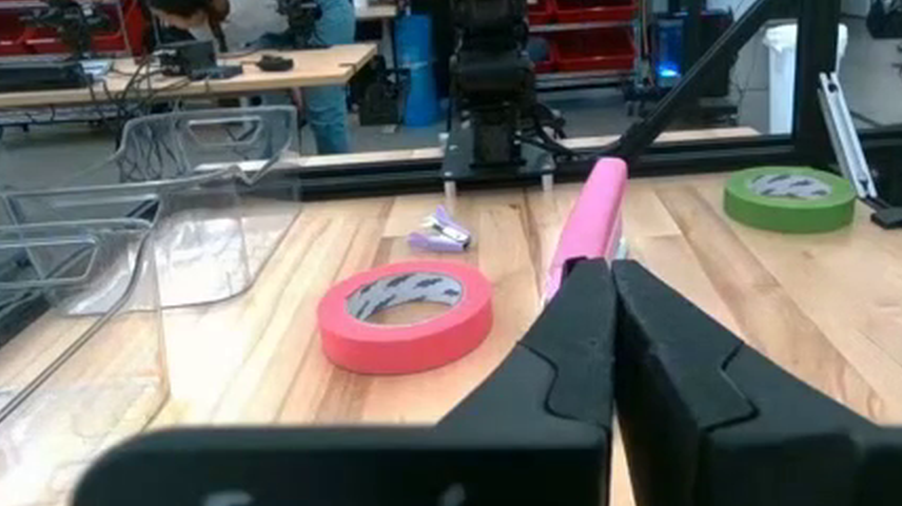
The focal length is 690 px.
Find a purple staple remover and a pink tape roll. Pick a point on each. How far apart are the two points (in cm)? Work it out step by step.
Purple staple remover: at (445, 237), depth ≈ 61.3 cm
Pink tape roll: at (369, 348), depth ≈ 43.1 cm
Difference across the image ≈ 5.8 cm
Depth difference = 61.3 - 43.1 = 18.2 cm
Total distance = √(difference across the image² + depth difference²) = √(5.8² + 18.2²) = 19.1 cm
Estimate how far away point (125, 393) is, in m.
0.426
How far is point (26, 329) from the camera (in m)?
0.509
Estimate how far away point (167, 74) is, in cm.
206.1
